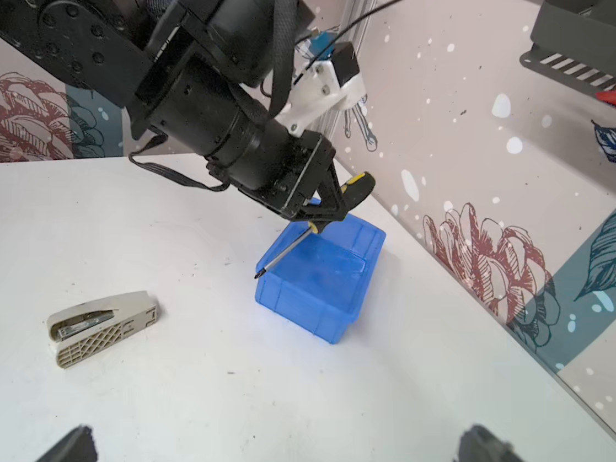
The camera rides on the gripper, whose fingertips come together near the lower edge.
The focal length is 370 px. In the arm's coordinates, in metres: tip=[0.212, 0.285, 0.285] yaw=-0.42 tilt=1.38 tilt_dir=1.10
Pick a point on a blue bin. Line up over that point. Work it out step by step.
Blue bin: pixel (312, 300)
Spot straight below the gripper: below the picture
Gap right in the picture ≈ 0.094 m
Gap up in the picture ≈ 0.256 m
Picture right, in the arm's axes = (cos(yaw), sin(yaw)) = (cos(-0.42), sin(-0.42)) = (0.913, -0.408)
Picture up, in the arm's axes = (-sin(yaw), cos(yaw)) = (0.408, 0.913)
Move = gap right × picture right + gap up × picture up = 0.094 × (0.913, -0.408) + 0.256 × (0.408, 0.913) = (0.190, 0.195) m
Target = tip + move = (0.212, 0.285) + (0.190, 0.195) = (0.402, 0.480) m
Length of the move = √(0.190² + 0.195²) = 0.272 m
Lined up already (within 0.02 m)? 0.272 ≥ 0.02, so no
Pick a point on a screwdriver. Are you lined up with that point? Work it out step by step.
Screwdriver: pixel (357, 188)
Spot straight below the gripper: below the picture
Gap right in the picture ≈ 0.099 m
Gap up in the picture ≈ 0.282 m
Picture right, in the arm's axes = (cos(yaw), sin(yaw)) = (cos(-0.42), sin(-0.42)) = (0.913, -0.408)
Picture up, in the arm's axes = (-sin(yaw), cos(yaw)) = (0.408, 0.913)
Move = gap right × picture right + gap up × picture up = 0.099 × (0.913, -0.408) + 0.282 × (0.408, 0.913) = (0.205, 0.217) m
Target = tip + move = (0.212, 0.285) + (0.205, 0.217) = (0.417, 0.502) m
Length of the move = √(0.205² + 0.217²) = 0.299 m
Lined up (within 0.02 m)? 0.299 ≥ 0.02, so no
